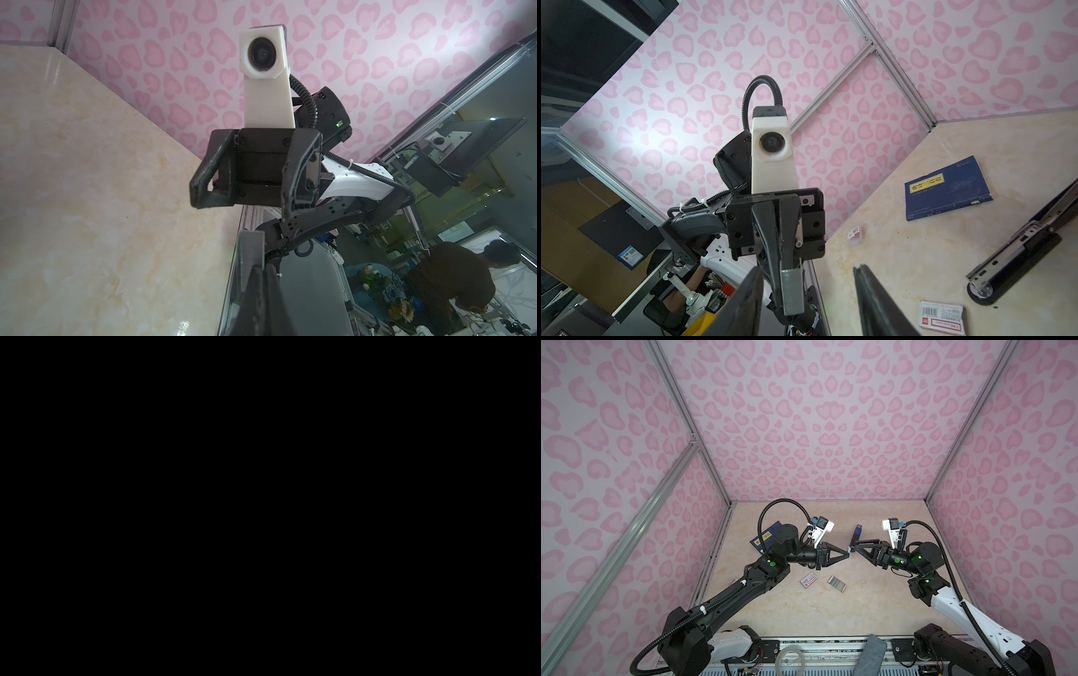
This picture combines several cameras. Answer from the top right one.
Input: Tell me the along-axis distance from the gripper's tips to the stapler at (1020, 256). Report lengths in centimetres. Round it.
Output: 14
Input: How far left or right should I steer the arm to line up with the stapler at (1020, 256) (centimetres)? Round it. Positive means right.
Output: 33
